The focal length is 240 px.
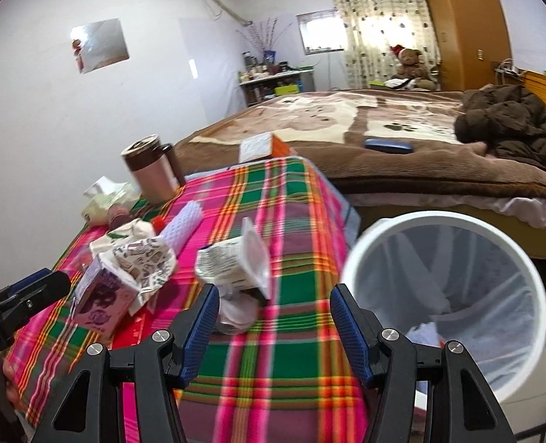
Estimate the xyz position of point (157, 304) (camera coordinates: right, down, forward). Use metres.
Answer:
(-0.133, 0.094, 0.238)

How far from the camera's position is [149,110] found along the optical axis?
1.415 metres

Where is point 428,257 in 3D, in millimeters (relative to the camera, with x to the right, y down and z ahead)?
(217, 48, 276)

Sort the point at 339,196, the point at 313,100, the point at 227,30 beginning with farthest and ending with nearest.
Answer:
the point at 227,30, the point at 313,100, the point at 339,196

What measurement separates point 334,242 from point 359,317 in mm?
217

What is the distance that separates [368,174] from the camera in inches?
20.32

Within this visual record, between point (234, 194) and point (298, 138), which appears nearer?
point (234, 194)

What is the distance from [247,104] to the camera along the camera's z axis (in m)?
2.442

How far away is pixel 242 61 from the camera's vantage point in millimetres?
2254

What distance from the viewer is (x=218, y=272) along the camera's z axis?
0.204m

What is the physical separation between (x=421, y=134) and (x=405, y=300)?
655 mm

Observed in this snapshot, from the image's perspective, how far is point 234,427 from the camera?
0.120 meters

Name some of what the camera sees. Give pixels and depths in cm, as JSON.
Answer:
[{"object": "crumpled white packet", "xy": [235, 268], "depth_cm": 19.7}, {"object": "white bin", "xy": [370, 237], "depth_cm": 24.8}, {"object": "purple box", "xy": [103, 298], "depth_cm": 17.5}]

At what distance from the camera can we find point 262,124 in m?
1.043

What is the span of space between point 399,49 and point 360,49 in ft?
1.385

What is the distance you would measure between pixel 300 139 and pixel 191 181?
0.427m

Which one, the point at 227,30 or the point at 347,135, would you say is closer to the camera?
the point at 347,135

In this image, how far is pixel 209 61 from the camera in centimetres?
183.0
